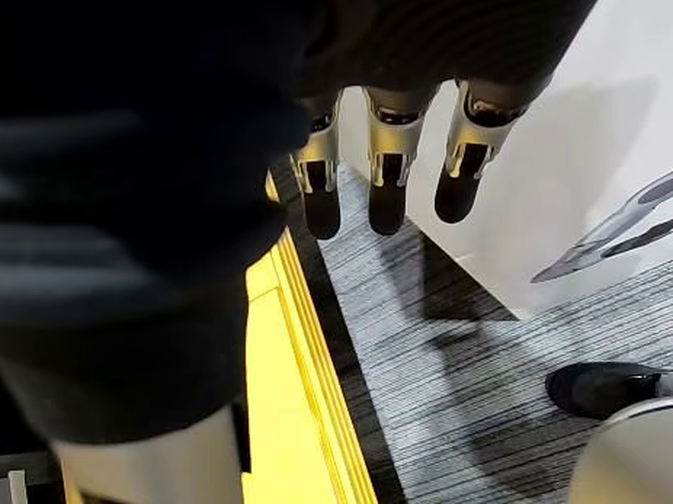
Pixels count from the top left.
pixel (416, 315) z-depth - 0.616 m
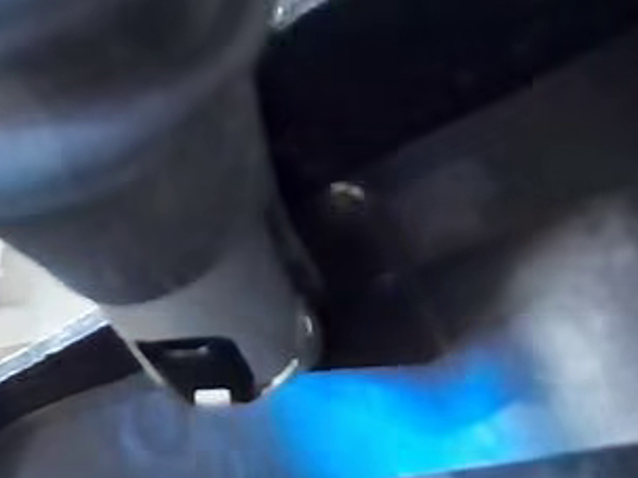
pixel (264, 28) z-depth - 0.072 m
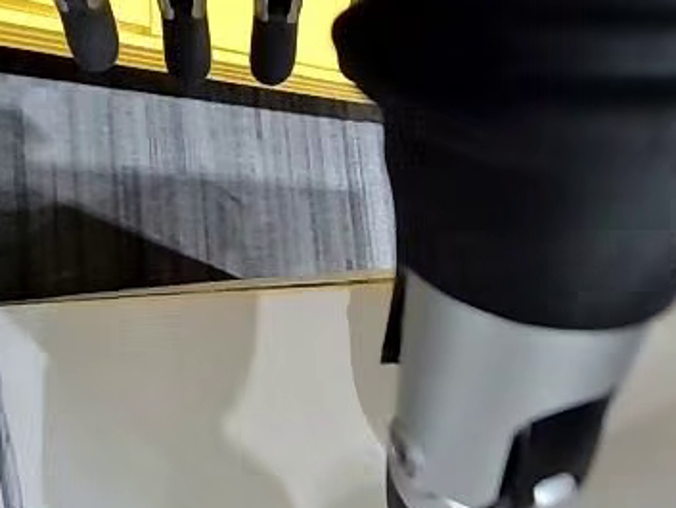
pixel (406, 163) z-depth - 0.070 m
